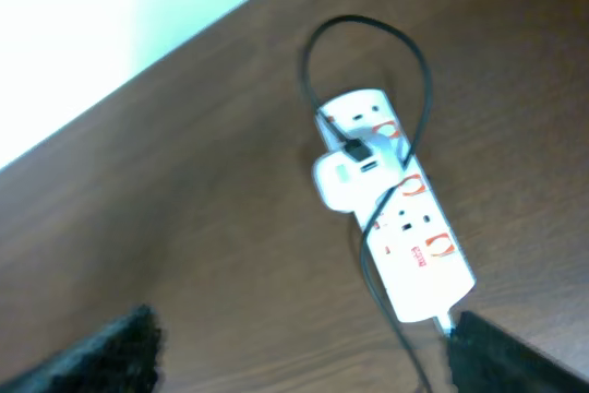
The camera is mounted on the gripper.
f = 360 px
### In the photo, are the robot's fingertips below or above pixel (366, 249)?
Below

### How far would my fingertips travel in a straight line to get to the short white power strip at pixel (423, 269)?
About 210 mm

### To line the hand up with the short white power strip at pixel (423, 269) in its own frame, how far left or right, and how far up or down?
Right: 91 mm, down: 99 mm

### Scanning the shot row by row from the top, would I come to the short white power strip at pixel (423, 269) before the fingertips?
Yes

